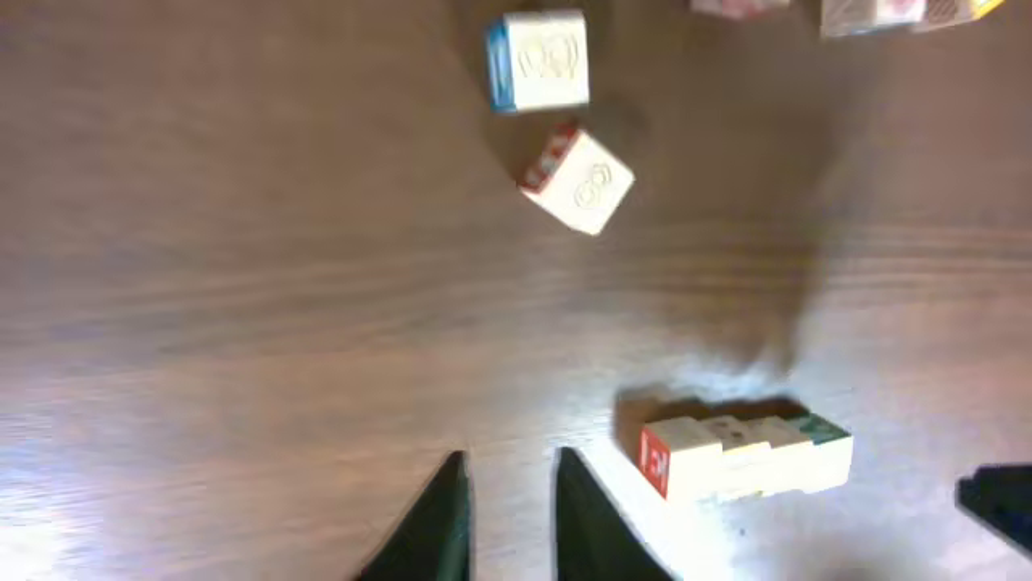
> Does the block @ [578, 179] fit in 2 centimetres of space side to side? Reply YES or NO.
NO
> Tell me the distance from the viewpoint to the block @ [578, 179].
about 8.2 inches
